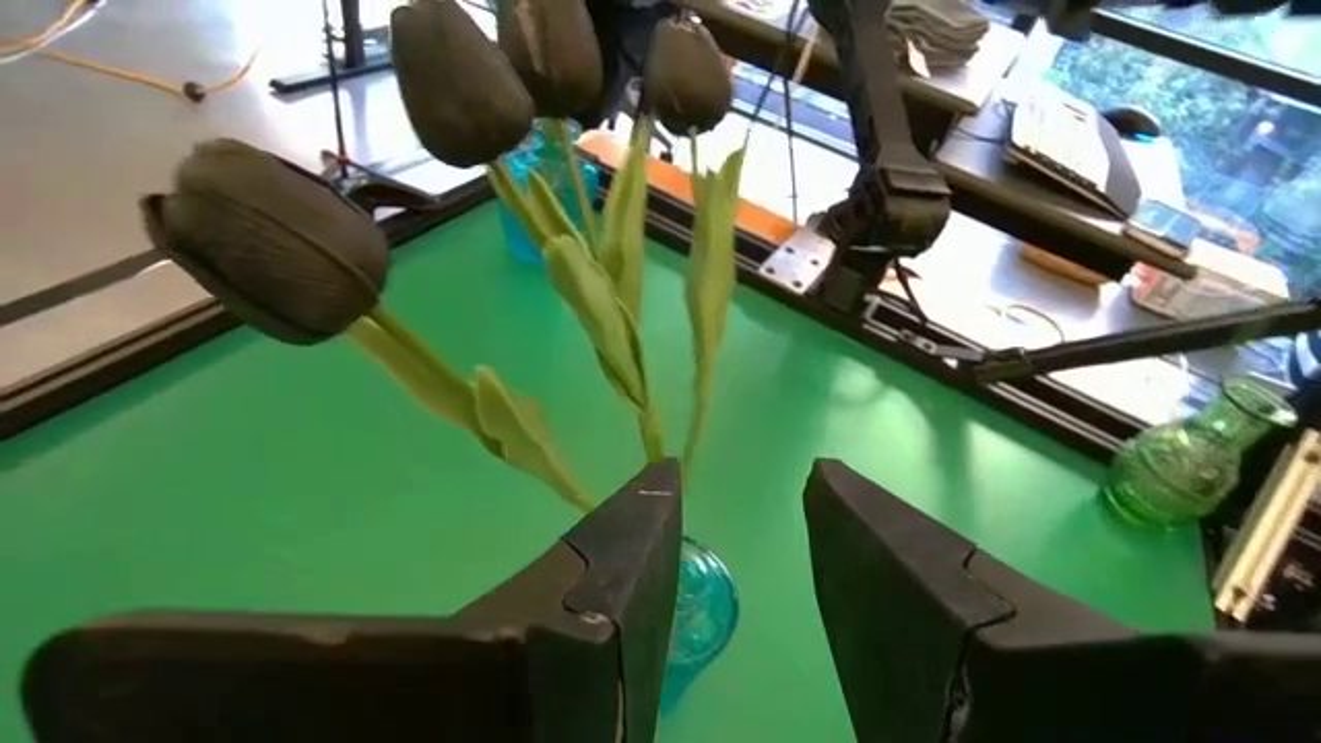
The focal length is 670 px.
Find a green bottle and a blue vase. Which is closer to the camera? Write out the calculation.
Green bottle: pixel (1171, 477), depth ≈ 51.9 cm
Blue vase: pixel (709, 599), depth ≈ 31.7 cm
Depths: 31.7 < 51.9
Answer: blue vase
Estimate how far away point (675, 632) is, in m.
0.309
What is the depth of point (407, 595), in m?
0.378
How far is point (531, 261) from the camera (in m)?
0.639
